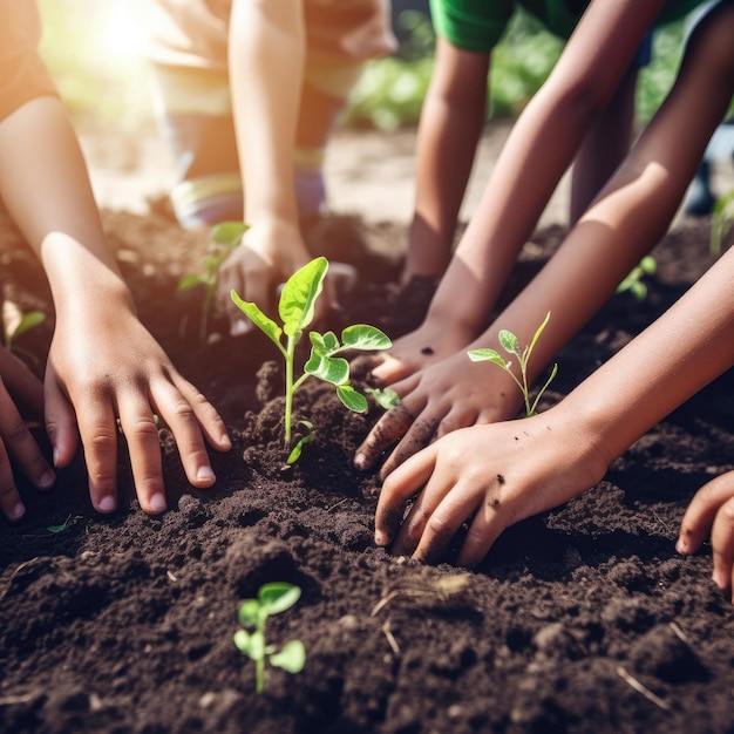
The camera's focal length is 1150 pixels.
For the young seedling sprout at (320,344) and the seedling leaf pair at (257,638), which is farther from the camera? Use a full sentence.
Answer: Of the young seedling sprout at (320,344) and the seedling leaf pair at (257,638), the one farther from the camera is the young seedling sprout.
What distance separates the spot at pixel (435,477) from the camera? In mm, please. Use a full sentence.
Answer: The range from the camera to the spot at pixel (435,477) is 647 millimeters.
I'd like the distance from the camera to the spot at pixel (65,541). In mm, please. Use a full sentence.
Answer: The spot at pixel (65,541) lies at roughly 658 millimeters from the camera.
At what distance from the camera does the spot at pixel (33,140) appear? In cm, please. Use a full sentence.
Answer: Relative to the camera, the spot at pixel (33,140) sits at a depth of 82.5 centimeters.
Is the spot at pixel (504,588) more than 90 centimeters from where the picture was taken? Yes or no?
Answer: No.
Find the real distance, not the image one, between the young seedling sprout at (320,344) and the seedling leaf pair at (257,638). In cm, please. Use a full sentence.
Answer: The real-world distance between the young seedling sprout at (320,344) and the seedling leaf pair at (257,638) is approximately 19.0 centimeters.
